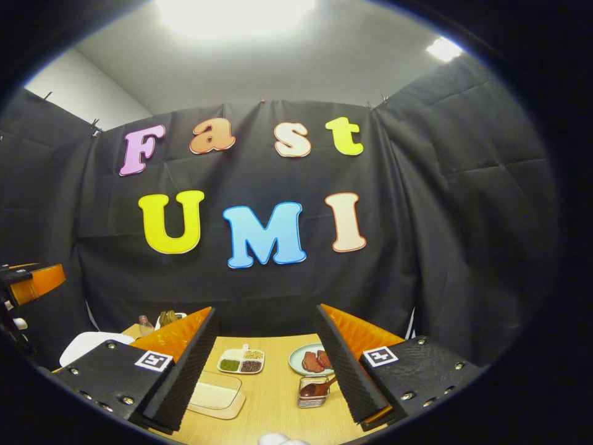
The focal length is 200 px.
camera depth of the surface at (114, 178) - 71 cm
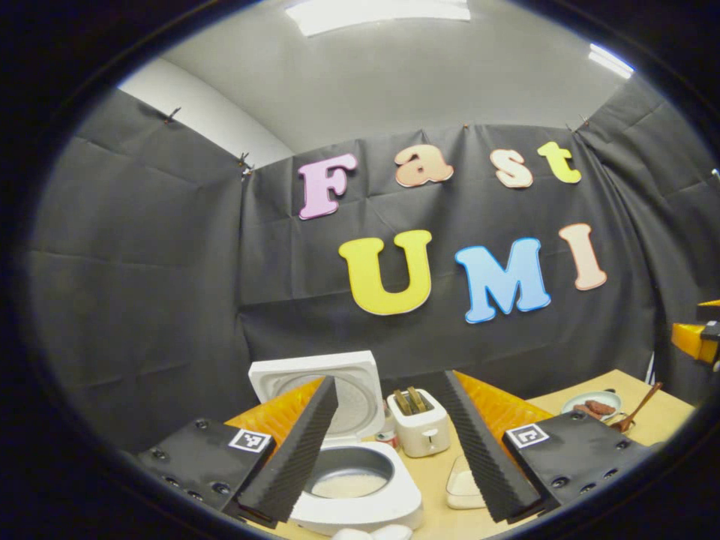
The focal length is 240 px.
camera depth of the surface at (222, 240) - 101 cm
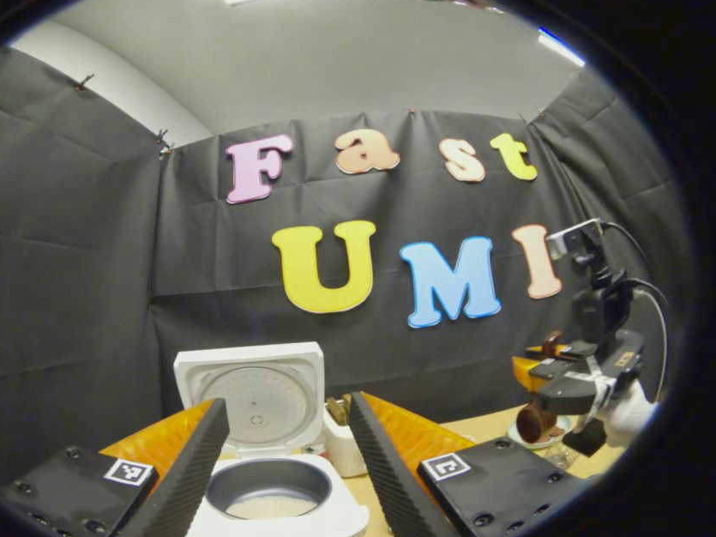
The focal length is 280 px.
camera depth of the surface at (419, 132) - 109 cm
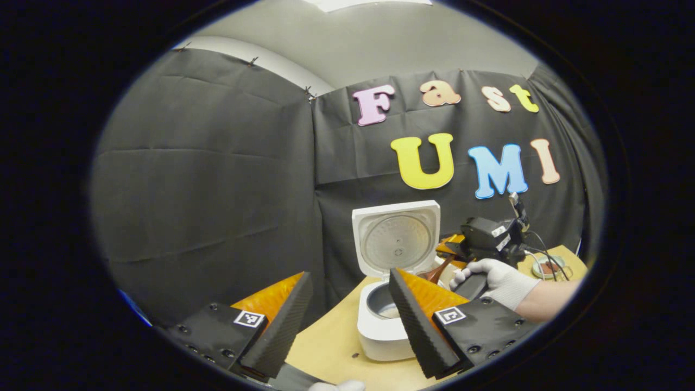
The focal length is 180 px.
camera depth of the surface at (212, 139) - 54 cm
